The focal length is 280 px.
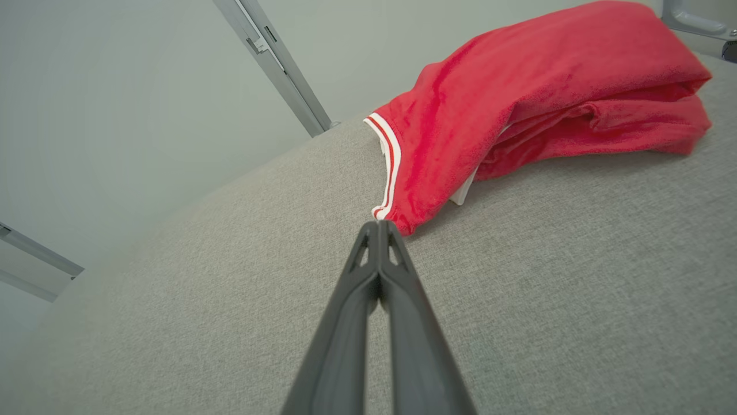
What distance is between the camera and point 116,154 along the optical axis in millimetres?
704

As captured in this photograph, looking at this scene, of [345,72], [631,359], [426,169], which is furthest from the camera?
[345,72]

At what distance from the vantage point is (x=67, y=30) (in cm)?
53.2

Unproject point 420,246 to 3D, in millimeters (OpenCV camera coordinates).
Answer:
(37, 29, 202)

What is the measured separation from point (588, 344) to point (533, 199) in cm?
8.9

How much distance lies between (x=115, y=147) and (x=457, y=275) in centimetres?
88.5

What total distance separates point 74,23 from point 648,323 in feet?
3.027

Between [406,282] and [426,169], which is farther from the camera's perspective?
[426,169]

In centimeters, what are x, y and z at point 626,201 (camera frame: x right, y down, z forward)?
(14.7, -0.2, 15.8)

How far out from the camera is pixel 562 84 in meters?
0.160

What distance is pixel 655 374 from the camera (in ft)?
0.371

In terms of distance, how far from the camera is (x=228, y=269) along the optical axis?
28.4 centimetres

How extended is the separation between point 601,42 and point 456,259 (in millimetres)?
160

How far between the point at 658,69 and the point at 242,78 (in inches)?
27.68

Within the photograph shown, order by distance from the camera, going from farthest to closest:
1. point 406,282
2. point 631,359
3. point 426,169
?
point 426,169, point 631,359, point 406,282

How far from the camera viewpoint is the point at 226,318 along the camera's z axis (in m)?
0.241

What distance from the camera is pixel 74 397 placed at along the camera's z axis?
0.912 feet

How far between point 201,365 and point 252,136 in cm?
61.7

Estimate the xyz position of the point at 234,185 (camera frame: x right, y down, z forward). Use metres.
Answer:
(-0.213, -0.031, 0.448)

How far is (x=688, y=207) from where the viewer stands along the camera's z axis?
0.141 m

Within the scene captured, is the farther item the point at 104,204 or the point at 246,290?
the point at 104,204

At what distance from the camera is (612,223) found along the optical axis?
15.4 cm
